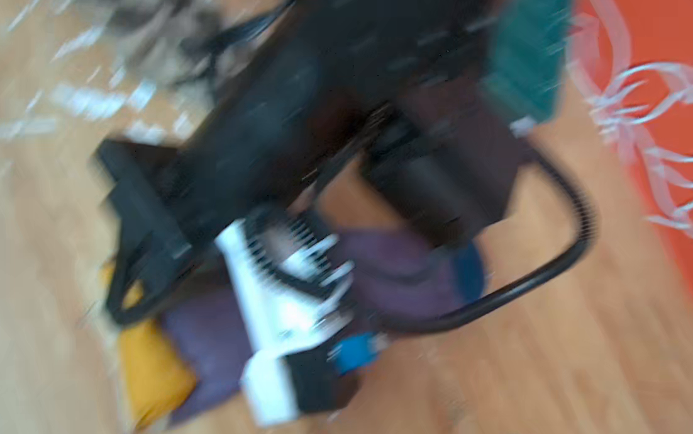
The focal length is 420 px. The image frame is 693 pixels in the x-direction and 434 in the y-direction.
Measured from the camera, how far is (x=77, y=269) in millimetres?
267

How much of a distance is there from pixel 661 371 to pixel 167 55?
579 millimetres

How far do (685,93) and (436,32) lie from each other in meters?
0.564

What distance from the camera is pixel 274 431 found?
0.280 meters

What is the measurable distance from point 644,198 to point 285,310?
0.567 m

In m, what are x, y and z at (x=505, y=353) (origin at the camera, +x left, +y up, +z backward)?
(-0.146, -0.117, -0.372)

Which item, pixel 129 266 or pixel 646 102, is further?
pixel 646 102

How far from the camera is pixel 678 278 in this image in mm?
524

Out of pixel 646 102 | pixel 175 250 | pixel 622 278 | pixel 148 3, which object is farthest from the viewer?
pixel 646 102

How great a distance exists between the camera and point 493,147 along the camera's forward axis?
19.6 centimetres

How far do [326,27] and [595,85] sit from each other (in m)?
0.589

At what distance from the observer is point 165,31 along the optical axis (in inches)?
12.79

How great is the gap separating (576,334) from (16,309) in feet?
1.496

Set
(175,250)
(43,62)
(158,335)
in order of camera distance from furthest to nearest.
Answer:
1. (43,62)
2. (158,335)
3. (175,250)

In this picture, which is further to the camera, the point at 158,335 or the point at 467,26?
the point at 158,335

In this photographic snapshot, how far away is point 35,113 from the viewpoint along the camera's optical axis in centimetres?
28.6

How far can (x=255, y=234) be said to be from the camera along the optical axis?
195mm

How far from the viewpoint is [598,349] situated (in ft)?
1.385

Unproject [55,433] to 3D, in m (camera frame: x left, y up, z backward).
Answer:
(0.154, -0.108, -0.240)

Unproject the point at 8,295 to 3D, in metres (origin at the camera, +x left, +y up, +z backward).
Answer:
(0.184, -0.041, -0.251)

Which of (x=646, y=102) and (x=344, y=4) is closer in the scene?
(x=344, y=4)

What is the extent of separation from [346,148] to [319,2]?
0.231ft

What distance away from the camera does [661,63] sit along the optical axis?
526 millimetres
